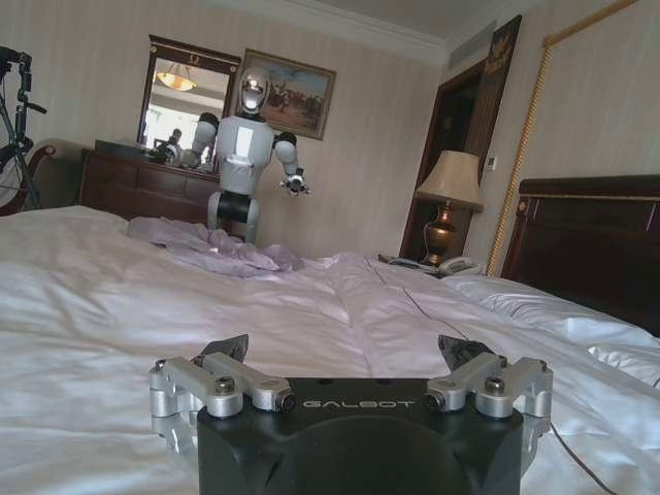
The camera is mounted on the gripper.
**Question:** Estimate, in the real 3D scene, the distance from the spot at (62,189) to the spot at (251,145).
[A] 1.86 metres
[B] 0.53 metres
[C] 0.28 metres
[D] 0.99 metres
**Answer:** [A] 1.86 metres

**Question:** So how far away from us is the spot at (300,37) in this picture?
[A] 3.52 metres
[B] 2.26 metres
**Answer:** [A] 3.52 metres

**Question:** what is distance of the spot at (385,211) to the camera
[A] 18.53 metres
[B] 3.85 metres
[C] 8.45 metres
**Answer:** [B] 3.85 metres

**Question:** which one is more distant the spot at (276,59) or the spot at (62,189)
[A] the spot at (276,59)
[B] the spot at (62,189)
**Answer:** [A] the spot at (276,59)

